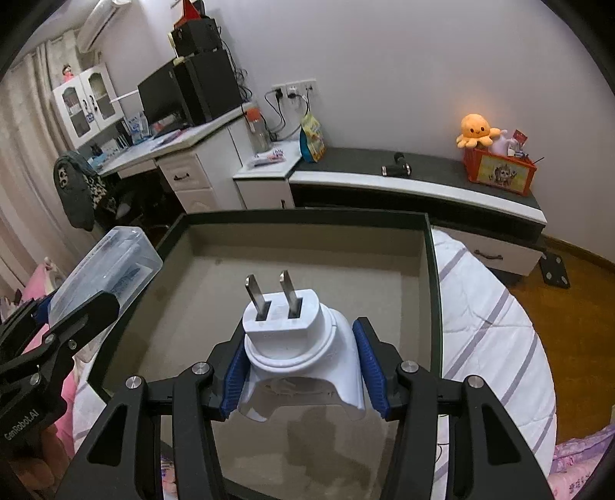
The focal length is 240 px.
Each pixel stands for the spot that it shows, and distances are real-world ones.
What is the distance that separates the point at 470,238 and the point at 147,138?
230.2cm

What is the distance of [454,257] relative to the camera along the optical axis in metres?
0.214

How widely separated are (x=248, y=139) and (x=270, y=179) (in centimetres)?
33.4

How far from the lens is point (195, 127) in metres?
0.925

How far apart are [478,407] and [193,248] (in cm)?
31.8

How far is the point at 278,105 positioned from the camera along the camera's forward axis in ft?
3.473

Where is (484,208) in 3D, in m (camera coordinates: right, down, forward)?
(0.687, -0.212, 0.690)

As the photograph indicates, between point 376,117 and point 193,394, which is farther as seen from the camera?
point 376,117

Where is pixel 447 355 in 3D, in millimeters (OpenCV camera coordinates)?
(117, 75, 157)

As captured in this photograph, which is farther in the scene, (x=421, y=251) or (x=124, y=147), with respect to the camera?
(x=124, y=147)

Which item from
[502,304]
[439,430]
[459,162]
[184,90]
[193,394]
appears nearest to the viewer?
[193,394]

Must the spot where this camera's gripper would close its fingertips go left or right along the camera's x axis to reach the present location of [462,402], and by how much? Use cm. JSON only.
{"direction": "right", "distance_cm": 5.2}

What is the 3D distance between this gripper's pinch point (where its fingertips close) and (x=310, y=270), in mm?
116

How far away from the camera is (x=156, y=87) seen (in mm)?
961

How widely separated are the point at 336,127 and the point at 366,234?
1.089m

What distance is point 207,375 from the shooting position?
0.071 m

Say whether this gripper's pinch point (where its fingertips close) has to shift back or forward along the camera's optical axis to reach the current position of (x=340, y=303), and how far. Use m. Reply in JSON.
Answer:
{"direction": "forward", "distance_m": 0.081}

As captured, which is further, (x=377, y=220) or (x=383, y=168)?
(x=383, y=168)

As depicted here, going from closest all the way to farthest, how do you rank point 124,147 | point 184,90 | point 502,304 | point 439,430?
point 439,430 < point 502,304 < point 184,90 < point 124,147

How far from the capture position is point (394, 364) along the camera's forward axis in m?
0.076

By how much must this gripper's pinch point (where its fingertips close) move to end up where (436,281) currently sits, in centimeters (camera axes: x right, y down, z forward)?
(9.0, -2.5, 1.5)

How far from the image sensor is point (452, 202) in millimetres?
748

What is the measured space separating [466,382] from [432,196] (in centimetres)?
87.8

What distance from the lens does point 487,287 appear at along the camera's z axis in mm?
182

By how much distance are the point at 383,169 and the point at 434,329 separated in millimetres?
880

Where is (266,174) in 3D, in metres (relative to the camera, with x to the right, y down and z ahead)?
(-0.168, -0.408, 1.014)

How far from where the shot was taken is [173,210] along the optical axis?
1860mm
